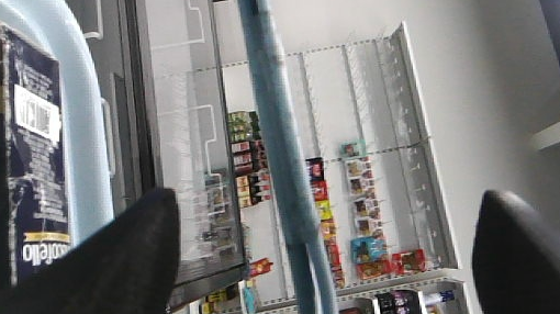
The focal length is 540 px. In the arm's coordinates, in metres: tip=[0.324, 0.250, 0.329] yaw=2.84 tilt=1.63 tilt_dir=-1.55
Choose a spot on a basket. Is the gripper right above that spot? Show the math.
Basket: pixel (78, 80)
Where the gripper would land: (302, 231)
Gap right in the image ≈ -0.047 m
Gap up in the image ≈ 0.165 m
Image right, in the arm's axes = (cos(yaw), sin(yaw)) = (cos(2.84), sin(2.84)) = (-0.955, 0.297)
Image up, in the arm's axes = (-sin(yaw), cos(yaw)) = (-0.297, -0.955)
Move = gap right × image right + gap up × image up = -0.047 × (-0.955, 0.297) + 0.165 × (-0.297, -0.955) = (-0.004, -0.172) m
Target = tip + move = (0.324, 0.250) + (-0.004, -0.172) = (0.320, 0.078) m
Length of the move = √((-0.004)² + (-0.172)²) = 0.172 m
Lined up (within 0.02 m)? 0.172 ≥ 0.02, so no
